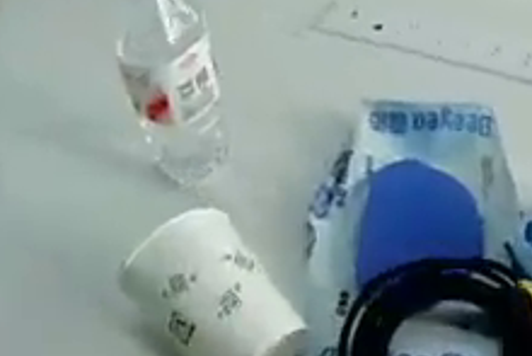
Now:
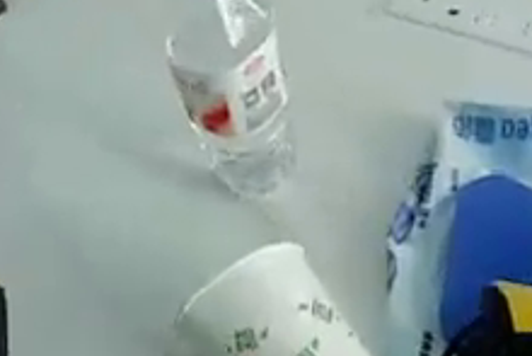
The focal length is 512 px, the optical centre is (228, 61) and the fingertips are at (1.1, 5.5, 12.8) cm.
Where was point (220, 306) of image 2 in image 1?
[156, 257]
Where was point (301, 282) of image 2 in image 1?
[226, 238]
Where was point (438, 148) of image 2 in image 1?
[354, 139]
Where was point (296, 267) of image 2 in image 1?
[222, 228]
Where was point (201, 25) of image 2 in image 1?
[145, 27]
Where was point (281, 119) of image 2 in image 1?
[214, 113]
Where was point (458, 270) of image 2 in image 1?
[371, 238]
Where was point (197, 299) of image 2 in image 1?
[137, 253]
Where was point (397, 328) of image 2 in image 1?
[316, 286]
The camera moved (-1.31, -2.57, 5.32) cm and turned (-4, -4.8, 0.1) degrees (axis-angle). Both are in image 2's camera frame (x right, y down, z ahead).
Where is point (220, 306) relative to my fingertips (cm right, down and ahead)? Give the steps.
Match in image 1: (156, 257)
Lens distortion: too large to triangulate
Estimated depth ≈ 22.0 cm
Right of the camera ≈ -0.4 cm
Down from the camera ≈ 11.4 cm
Offset = (right, down, depth) - fingertips = (-0.4, 11.4, 22.0) - (1.1, 5.5, 12.8) = (-1.5, 5.9, 9.2) cm
Would the fingertips close on that exact spot? no
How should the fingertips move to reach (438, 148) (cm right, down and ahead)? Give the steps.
Match in image 1: (354, 139)
Lens distortion: too large to triangulate
Estimated depth ≈ 32.5 cm
Right of the camera ≈ 14.3 cm
Down from the camera ≈ 5.9 cm
Offset = (right, down, depth) - fingertips = (14.3, 5.9, 32.5) - (1.1, 5.5, 12.8) = (13.2, 0.4, 19.7) cm
Would the fingertips close on that exact spot? no
